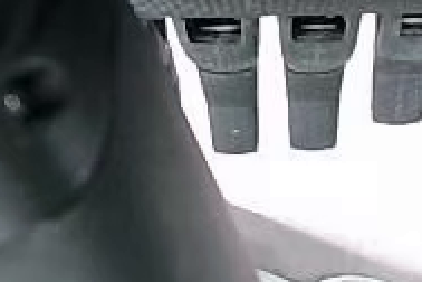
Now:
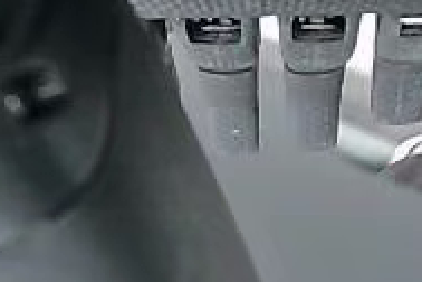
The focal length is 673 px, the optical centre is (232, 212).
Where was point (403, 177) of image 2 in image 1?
out of view
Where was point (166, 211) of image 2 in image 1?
on the gripper
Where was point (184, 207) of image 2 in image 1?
on the gripper
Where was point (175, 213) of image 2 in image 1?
on the gripper
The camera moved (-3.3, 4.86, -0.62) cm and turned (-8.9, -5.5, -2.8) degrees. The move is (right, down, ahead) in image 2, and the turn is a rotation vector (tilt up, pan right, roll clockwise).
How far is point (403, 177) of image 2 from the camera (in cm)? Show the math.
In image 1: out of view, so can't triangulate
Estimated depth ≈ 63.0 cm
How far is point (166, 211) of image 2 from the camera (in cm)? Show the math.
In image 1: it moves with the camera, so can't triangulate
Estimated depth ≈ 7.0 cm
